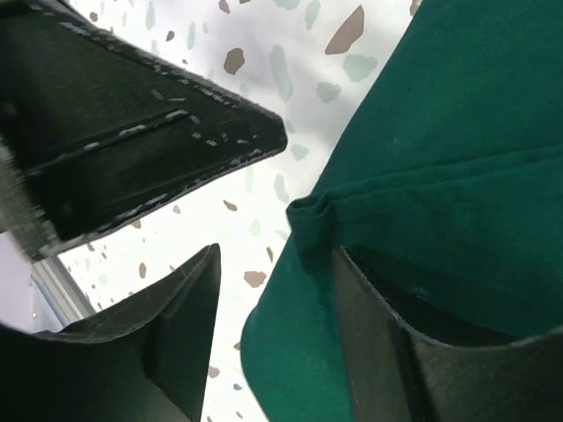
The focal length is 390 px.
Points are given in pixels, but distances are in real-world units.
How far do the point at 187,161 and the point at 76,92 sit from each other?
3.7cm

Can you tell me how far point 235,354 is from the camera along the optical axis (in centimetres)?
30.9

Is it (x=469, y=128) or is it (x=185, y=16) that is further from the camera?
(x=185, y=16)

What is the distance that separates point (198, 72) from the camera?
0.263 meters

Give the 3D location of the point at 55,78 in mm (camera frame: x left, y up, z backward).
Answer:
(62, 37, -105)

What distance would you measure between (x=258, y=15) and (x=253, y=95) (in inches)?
1.76

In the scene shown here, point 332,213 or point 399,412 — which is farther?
point 332,213

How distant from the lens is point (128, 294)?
0.407m

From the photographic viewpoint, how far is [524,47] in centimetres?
11.0

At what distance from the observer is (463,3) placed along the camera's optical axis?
12.1cm

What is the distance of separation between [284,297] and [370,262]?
0.168ft

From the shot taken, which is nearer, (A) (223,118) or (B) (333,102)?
(A) (223,118)

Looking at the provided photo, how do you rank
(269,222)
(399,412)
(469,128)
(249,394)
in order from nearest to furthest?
1. (399,412)
2. (469,128)
3. (269,222)
4. (249,394)

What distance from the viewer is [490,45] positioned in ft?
0.379

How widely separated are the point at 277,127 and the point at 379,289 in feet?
0.214

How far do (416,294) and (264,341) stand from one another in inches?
3.40

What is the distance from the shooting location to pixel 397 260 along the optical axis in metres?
0.139

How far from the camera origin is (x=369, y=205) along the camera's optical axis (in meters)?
0.138

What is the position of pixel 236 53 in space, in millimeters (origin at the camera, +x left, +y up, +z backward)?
(28, 97, -238)

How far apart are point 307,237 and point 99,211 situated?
2.99 inches

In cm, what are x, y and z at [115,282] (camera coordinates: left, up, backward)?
(18.0, -7.8, -42.0)

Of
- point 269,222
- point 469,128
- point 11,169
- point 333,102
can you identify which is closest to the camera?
point 11,169

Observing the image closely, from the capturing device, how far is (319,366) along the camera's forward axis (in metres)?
0.173
